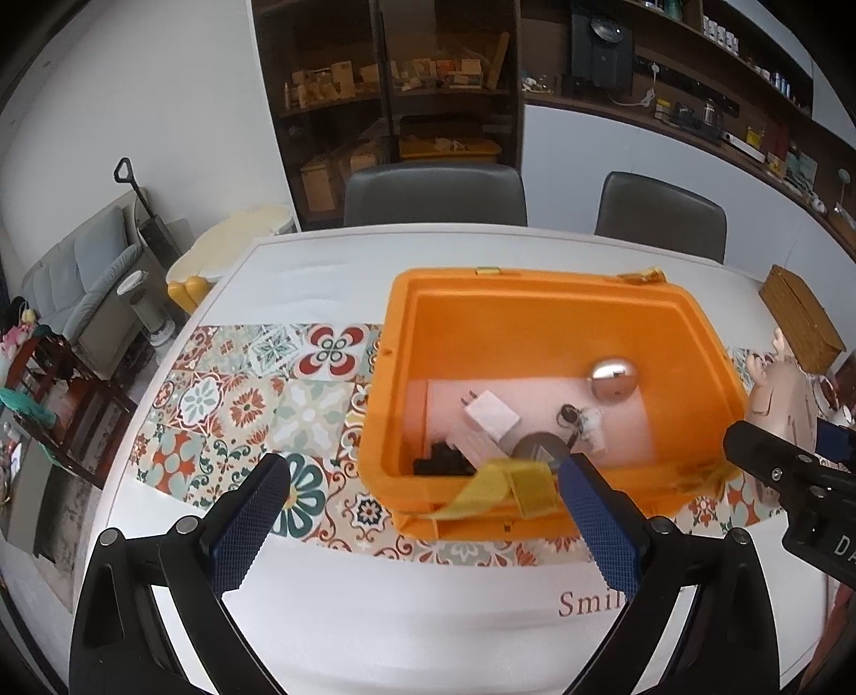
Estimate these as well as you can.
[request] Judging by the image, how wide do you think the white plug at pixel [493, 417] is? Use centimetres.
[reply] It measures about 4.6 centimetres.
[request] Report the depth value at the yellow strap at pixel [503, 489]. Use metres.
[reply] The camera is 0.150 metres from the yellow strap at pixel [503, 489].
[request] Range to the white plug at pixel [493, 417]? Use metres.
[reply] 0.304 metres from the camera.
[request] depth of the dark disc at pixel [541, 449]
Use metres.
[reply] About 0.272 metres from the camera.
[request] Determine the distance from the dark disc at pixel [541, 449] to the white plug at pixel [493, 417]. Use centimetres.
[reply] Best guess: 5.6 centimetres.
